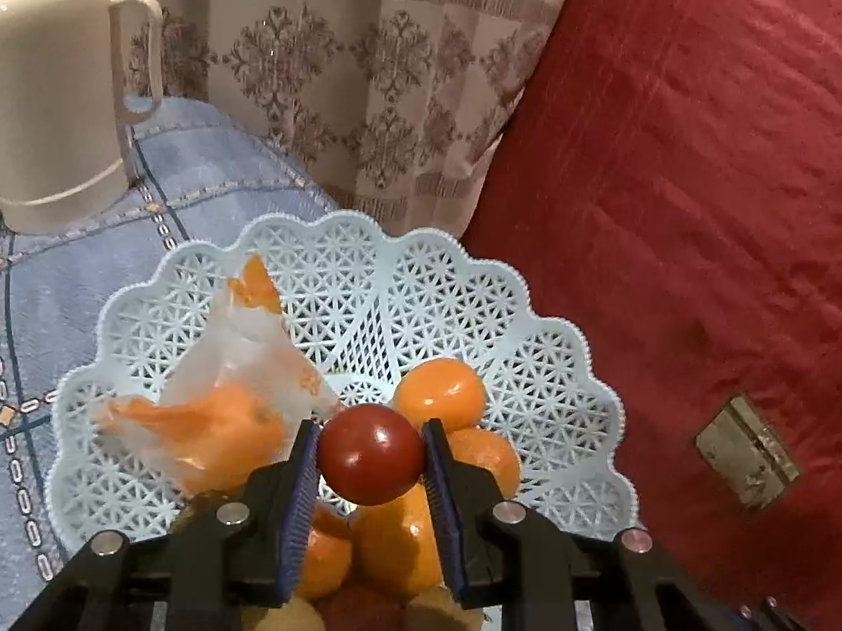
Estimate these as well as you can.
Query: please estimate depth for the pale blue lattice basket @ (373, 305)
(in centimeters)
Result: 21.8 cm
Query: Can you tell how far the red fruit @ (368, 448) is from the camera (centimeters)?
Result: 10.9 cm
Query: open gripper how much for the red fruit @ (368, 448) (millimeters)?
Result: 28 mm
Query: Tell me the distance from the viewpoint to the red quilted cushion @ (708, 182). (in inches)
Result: 22.5 in
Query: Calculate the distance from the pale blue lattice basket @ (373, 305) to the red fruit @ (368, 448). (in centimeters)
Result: 11.7 cm
